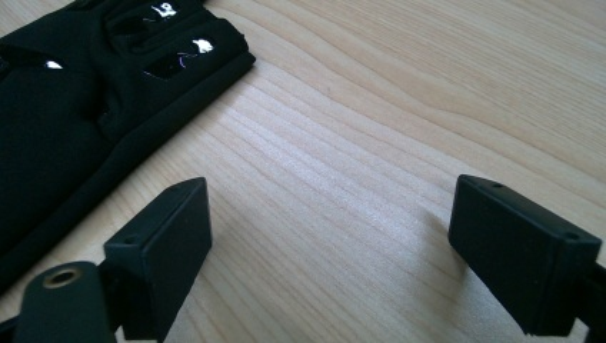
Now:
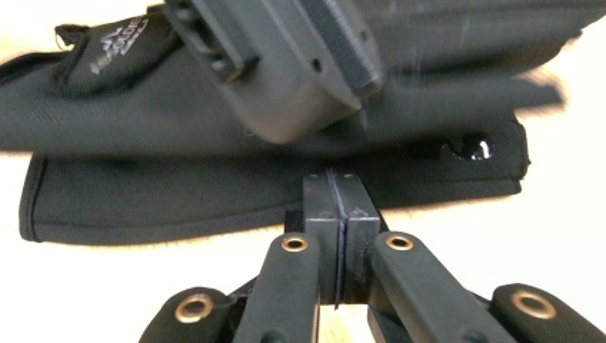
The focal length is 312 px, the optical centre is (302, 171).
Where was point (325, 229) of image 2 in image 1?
moved
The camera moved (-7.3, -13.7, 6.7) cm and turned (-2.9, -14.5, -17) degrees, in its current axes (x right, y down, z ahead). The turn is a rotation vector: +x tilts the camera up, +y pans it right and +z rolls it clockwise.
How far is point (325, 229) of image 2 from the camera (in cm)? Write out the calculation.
In image 1: it moved, so can't triangulate
Depth by eye ~ 7.2 cm
